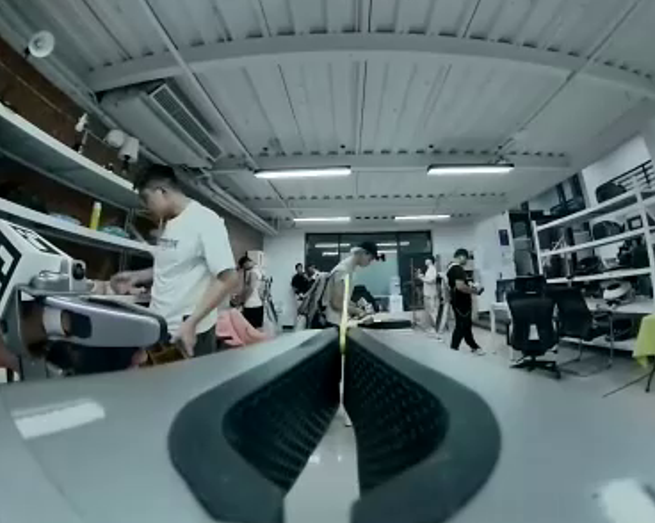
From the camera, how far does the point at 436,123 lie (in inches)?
104.54

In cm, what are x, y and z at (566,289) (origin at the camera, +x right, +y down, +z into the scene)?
(257.6, 43.1, 237.0)

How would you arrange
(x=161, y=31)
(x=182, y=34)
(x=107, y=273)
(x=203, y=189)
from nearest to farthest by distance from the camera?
1. (x=161, y=31)
2. (x=182, y=34)
3. (x=107, y=273)
4. (x=203, y=189)

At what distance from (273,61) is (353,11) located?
0.674 metres

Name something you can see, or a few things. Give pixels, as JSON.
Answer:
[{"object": "yellow handle", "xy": [342, 335]}]

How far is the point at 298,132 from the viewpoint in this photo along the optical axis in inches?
114.84

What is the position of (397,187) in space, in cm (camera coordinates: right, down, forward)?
(125.3, -129.1, 455.0)

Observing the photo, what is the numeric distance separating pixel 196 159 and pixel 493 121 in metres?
3.619

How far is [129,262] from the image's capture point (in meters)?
2.561

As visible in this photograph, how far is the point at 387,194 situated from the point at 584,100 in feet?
11.460

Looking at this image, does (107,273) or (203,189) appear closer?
(107,273)

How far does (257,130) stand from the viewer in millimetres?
2887

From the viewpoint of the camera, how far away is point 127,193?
6.516 feet

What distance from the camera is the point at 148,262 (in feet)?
9.187

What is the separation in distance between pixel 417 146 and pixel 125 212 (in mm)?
3574

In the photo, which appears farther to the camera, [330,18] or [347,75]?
[347,75]

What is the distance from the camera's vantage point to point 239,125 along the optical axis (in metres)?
2.764

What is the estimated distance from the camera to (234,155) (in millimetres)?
3476
